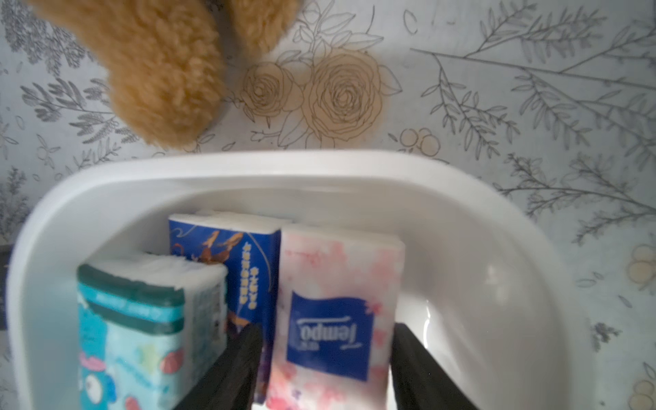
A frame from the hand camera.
What's the left-right, up-down, front-back correction to get the jaws on the pink-white packet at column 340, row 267?
Right 0.5cm / up 2.9cm / forward 0.6cm
